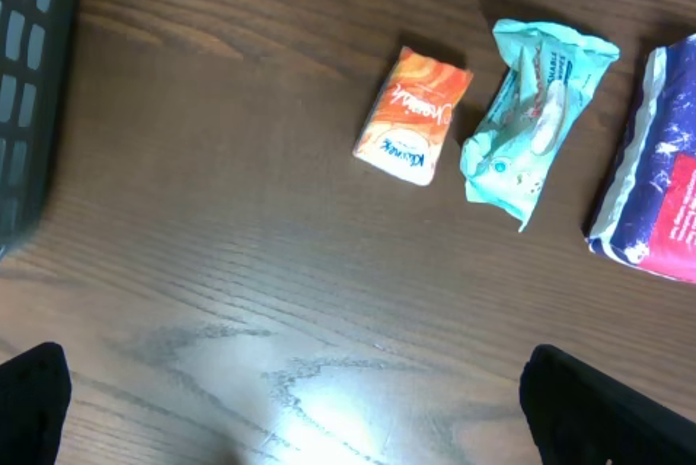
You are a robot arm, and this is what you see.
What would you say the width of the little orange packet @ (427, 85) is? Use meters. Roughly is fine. ~0.05 m.
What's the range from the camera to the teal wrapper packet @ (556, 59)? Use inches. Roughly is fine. ~11 in.
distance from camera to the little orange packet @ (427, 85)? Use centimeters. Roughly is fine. ~28 cm.
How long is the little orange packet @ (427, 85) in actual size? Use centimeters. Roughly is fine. ~7 cm.
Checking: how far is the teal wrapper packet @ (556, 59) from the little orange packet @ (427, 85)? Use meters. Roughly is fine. ~0.07 m.
